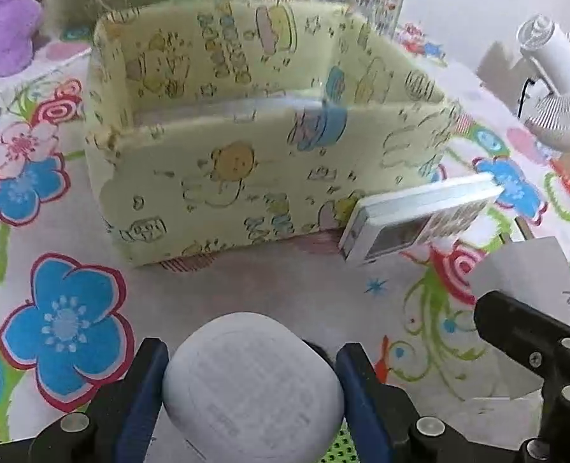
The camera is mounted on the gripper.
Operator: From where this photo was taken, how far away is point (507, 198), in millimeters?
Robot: 309
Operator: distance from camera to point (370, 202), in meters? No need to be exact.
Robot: 0.22
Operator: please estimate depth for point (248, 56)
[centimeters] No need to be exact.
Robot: 28
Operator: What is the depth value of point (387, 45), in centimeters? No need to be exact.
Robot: 24
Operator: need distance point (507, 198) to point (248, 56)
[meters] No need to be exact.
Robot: 0.25
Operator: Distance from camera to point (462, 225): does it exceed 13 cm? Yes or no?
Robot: yes
